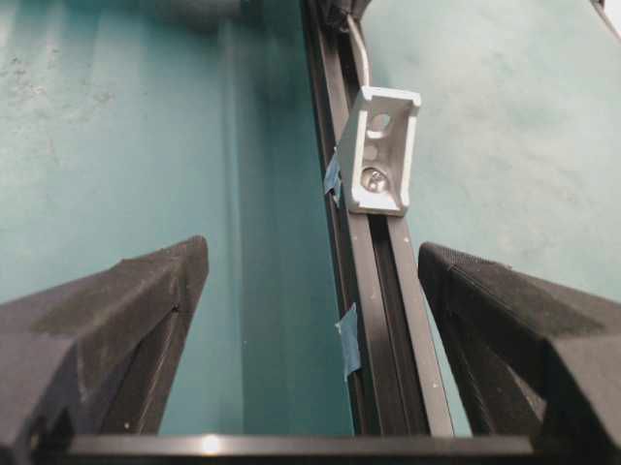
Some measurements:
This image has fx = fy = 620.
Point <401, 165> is 0.05 metres above the table.
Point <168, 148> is 0.00 metres above the table.
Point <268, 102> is 0.00 metres above the table.
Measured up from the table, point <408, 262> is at 0.04 metres.
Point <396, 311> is 0.03 metres above the table.
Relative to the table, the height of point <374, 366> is 0.04 metres.
